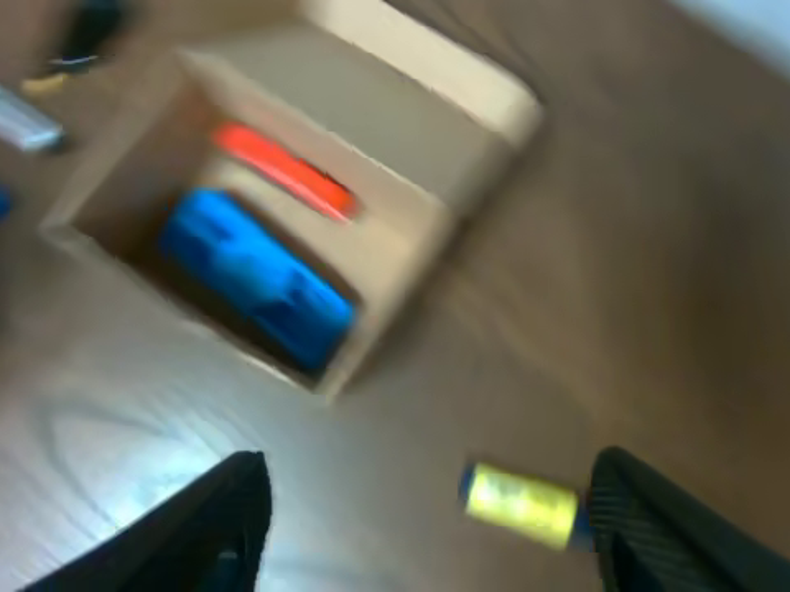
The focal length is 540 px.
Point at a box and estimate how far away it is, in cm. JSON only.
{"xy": [404, 115], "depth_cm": 37.3}
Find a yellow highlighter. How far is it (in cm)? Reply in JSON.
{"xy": [517, 502], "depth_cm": 37.5}
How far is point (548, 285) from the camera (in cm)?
41.6
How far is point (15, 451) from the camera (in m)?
0.379
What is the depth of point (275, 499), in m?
0.382
